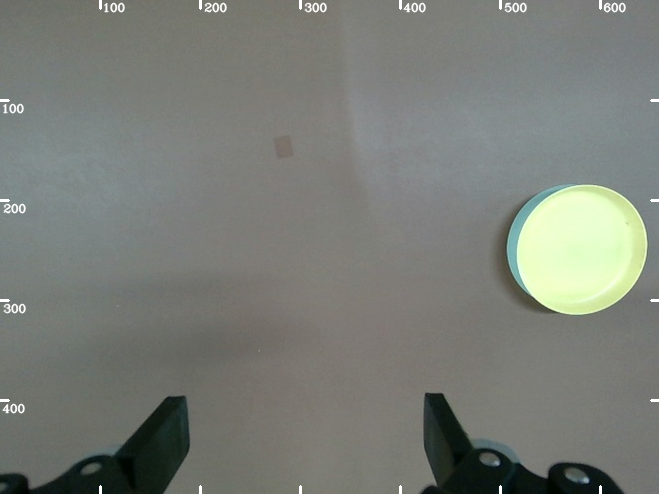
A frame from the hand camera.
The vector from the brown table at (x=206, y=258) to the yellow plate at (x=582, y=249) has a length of 55.3 cm.
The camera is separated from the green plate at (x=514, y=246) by 57.2 cm.
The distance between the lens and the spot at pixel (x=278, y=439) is 62.3 cm.
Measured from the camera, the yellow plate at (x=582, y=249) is 58.3 cm away.
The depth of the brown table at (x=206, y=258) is 58.7 cm.
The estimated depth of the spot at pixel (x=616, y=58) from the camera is 55.9 cm.
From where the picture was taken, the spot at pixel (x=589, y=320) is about 60.5 cm away.
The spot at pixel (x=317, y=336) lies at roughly 60.3 cm from the camera.
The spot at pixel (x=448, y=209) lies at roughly 58.2 cm from the camera.
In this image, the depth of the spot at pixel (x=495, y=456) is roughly 10.4 cm.
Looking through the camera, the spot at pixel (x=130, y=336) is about 60.0 cm away.
